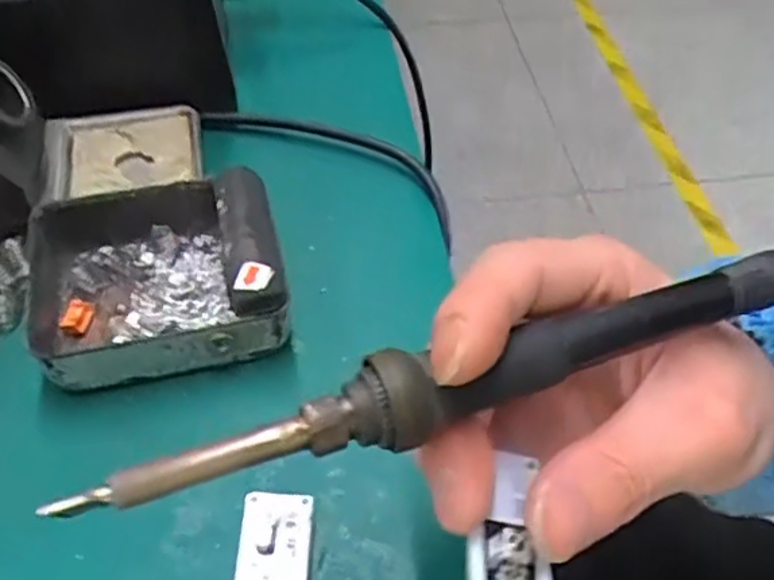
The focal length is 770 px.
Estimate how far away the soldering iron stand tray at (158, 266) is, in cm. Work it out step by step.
Edges: (158, 110), (158, 377)
Real size ≈ 11.1 cm
Apparent size = 377 - 110 = 267 px
Distance = focal length · real size / apparent size = 770 · 11.1 / 267 = 32.0 cm
